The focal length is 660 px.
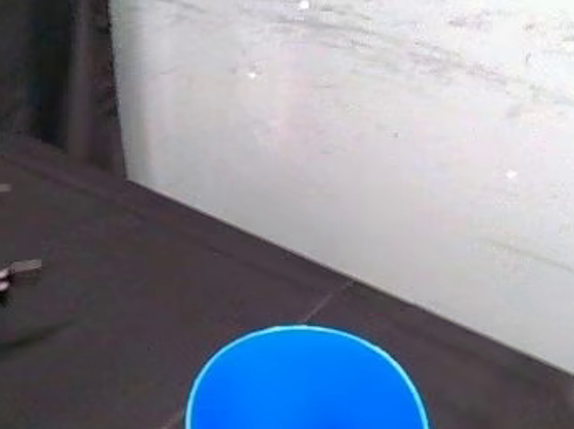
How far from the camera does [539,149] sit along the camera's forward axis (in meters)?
0.739

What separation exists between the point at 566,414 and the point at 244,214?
0.680 meters

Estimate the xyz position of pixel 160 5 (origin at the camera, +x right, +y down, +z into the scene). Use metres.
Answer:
(-0.201, -0.327, 1.049)

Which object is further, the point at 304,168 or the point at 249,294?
the point at 304,168

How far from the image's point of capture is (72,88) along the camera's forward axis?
970 mm

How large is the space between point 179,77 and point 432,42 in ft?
1.460

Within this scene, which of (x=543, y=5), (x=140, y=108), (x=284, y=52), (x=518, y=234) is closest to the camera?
(x=543, y=5)

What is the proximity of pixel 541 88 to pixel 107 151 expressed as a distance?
649 mm

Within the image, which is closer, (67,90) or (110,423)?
(110,423)

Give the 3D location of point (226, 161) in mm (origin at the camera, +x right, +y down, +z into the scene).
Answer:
(-98, -84, 1061)

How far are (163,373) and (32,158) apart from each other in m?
0.450

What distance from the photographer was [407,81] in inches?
32.17

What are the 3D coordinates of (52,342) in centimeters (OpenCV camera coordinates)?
(-18.4, 10.0, 49.7)

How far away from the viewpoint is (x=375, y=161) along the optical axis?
0.880 m

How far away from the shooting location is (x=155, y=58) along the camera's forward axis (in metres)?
1.093

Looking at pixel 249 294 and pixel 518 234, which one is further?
pixel 518 234

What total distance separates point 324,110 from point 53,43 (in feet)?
1.282

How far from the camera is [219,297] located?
1.879 feet

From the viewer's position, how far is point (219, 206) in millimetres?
1103

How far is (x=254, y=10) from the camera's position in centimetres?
93.1

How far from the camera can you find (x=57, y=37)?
927 millimetres

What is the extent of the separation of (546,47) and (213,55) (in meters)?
0.492

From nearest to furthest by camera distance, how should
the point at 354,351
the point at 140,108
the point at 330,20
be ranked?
the point at 354,351
the point at 330,20
the point at 140,108
